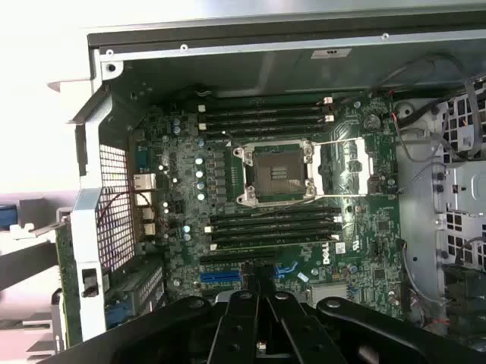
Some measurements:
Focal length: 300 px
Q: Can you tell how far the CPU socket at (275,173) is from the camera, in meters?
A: The CPU socket at (275,173) has a depth from the camera of 0.349 m.
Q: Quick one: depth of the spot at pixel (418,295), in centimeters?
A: The distance between the lens and the spot at pixel (418,295) is 35.8 cm.
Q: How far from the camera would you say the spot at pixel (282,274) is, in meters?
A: The z-distance from the camera to the spot at pixel (282,274) is 0.348 m.
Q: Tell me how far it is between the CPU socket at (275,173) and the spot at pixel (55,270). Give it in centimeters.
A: The vector from the CPU socket at (275,173) to the spot at pixel (55,270) has a length of 29.4 cm.
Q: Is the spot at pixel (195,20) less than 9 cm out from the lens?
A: No.
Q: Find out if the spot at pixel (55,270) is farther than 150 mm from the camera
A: Yes.
